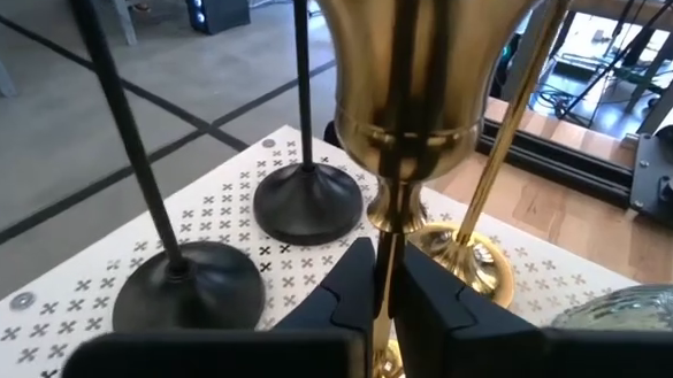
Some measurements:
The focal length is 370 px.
Report the point-to-point distance between the point at [230, 37] and the gold holder at pixel [421, 68].
Options: 368.1 cm | 718.7 cm

368.1 cm

I'd like the distance from the camera to the gold holder at pixel [421, 68].
Options: 5.9 cm | 3.6 cm

5.9 cm

Quick one: the point at [69, 345] nearer the lens than the point at [183, 167]?
Options: No | Yes

Yes

